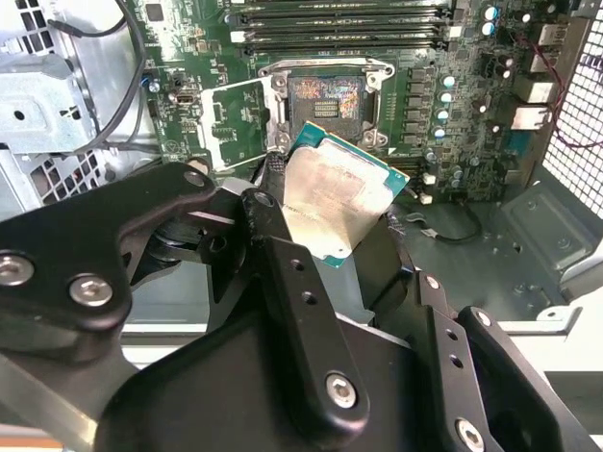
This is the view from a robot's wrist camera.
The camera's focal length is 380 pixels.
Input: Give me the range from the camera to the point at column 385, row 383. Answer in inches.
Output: 2.9 inches
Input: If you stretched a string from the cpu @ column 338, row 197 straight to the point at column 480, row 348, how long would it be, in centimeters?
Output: 6.8 centimeters
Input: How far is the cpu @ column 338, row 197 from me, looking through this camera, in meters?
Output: 0.141 meters
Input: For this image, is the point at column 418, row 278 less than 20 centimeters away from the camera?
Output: Yep
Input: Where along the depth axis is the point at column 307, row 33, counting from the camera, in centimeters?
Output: 27.1 centimeters
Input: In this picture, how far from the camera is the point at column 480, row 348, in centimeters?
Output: 10.1 centimeters
